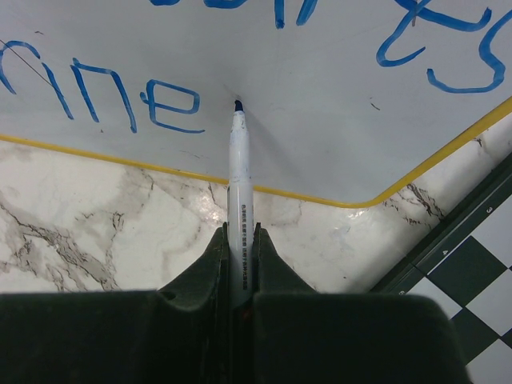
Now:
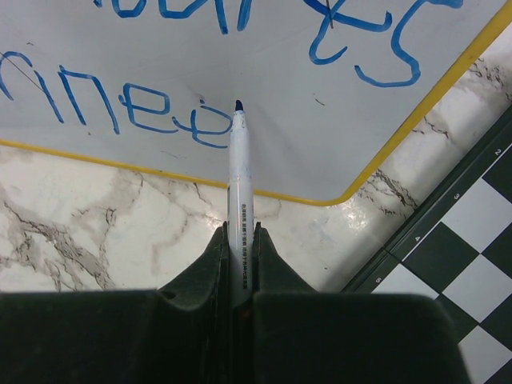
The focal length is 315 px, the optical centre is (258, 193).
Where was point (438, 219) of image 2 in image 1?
[467, 233]
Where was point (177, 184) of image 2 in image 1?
[190, 188]
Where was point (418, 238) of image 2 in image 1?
[445, 252]
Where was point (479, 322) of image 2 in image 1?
[500, 336]
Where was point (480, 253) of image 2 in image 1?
[508, 267]
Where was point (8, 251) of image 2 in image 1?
[6, 255]
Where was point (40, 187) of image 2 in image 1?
[40, 189]
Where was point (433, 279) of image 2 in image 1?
[457, 293]
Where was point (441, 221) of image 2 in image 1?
[471, 235]
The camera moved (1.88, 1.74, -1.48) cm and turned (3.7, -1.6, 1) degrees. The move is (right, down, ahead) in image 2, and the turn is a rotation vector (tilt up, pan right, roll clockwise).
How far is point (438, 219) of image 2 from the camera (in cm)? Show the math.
Match in image 1: (467, 233)
Lens distortion: small
Without the rotation = (467, 233) rotated by (-3.7, 1.6, -1) degrees = (483, 251)
Disparity in x = 483 − 438 = 45 px
Pixels from centre = 483 − 258 = 225 px
Depth = (focal length × move right − pixels from centre × move ahead) / disparity = (315 × 1.88 − 225 × (-1.48)) / 45 = (592.2 − (-333)) / 45 = 925.2 / 45 = 20.6 cm
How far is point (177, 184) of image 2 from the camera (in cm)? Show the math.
Match in image 1: (190, 188)
Lens distortion: small
Without the rotation = (190, 188) rotated by (-3.7, 1.6, -1) degrees = (199, 209)
Disparity in y = 209 − 184 = 25 px
Pixels from centre = 209 − 193 = 16 px
Depth = (focal length × move down − pixels from centre × move ahead) / disparity = (315 × 1.74 − 16 × (-1.48)) / 25 = (548.1 − (-23.68)) / 25 = 571.78 / 25 = 22.9 cm
